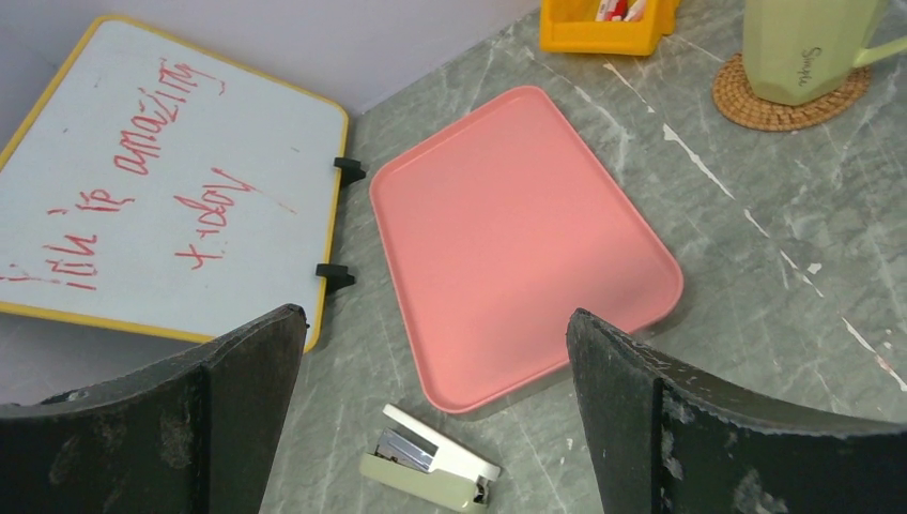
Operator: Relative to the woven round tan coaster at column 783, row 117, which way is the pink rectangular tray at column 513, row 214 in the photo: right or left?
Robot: Left
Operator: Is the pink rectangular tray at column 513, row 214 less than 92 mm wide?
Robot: No
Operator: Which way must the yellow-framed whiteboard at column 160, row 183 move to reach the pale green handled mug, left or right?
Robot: Right
